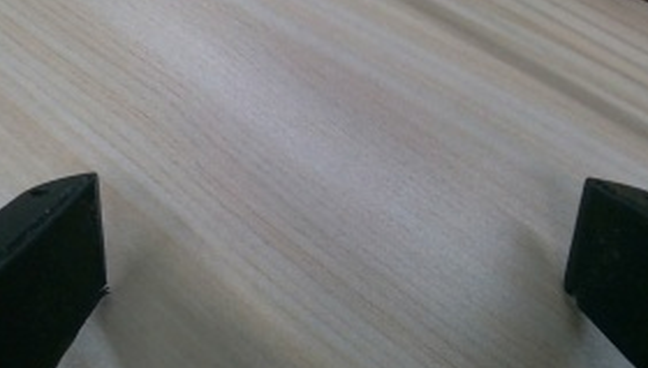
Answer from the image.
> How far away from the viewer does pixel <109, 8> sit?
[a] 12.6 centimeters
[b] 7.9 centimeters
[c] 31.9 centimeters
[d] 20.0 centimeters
a
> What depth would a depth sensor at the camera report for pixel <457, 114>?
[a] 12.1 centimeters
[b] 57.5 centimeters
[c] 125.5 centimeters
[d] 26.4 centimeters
a
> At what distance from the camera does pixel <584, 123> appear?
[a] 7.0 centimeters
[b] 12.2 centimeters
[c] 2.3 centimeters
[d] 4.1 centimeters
b
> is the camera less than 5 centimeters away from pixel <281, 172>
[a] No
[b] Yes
a
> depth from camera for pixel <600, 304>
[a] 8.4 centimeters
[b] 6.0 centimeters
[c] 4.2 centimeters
a
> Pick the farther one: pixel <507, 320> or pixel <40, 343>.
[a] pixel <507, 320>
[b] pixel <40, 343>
a
